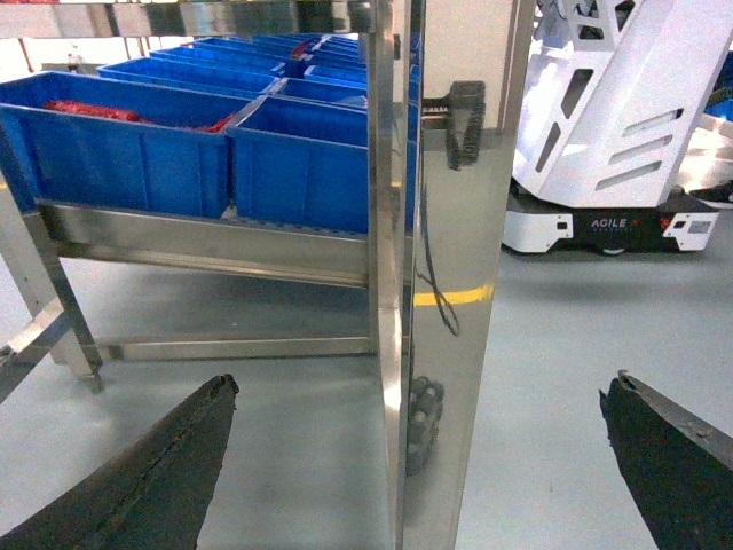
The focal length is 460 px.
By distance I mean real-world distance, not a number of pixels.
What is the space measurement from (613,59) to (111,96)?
1.25m

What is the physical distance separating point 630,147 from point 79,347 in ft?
4.51

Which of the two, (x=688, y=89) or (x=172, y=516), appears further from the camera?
(x=688, y=89)

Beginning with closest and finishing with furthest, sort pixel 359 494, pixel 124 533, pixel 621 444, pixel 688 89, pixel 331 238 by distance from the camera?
1. pixel 124 533
2. pixel 621 444
3. pixel 359 494
4. pixel 331 238
5. pixel 688 89

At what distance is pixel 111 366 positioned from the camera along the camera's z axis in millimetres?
944

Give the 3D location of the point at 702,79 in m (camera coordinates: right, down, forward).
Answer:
(0.849, -0.527, 1.165)

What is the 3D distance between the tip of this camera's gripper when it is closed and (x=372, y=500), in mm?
673

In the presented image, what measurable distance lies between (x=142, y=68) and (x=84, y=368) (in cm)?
95.4

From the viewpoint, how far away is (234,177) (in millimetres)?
850

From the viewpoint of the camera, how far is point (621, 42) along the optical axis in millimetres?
1164

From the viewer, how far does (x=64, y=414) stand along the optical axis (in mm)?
838

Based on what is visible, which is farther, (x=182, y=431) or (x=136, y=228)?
(x=136, y=228)

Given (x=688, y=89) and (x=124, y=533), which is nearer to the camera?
(x=124, y=533)

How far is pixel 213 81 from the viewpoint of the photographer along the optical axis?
4.640 ft

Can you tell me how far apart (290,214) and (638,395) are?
84.1 cm

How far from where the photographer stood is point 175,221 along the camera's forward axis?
2.710 ft

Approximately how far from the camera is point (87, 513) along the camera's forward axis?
64 millimetres

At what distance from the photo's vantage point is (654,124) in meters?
1.20

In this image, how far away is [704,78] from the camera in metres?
1.16

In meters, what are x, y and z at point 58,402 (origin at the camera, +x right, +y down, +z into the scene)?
(-0.594, 0.225, 0.860)

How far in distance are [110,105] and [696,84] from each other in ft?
4.76

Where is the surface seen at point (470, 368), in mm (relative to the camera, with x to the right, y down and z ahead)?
(49, 42, 230)

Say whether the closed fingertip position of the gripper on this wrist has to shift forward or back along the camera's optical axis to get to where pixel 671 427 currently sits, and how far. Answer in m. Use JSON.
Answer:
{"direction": "back", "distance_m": 0.024}

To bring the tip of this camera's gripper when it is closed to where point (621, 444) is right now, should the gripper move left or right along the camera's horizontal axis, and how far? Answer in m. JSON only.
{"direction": "right", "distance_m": 0.042}

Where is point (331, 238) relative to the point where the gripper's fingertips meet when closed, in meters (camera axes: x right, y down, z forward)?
(-0.086, -0.108, 0.754)

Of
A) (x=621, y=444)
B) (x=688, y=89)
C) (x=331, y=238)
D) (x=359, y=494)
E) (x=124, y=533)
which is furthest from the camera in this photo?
(x=688, y=89)
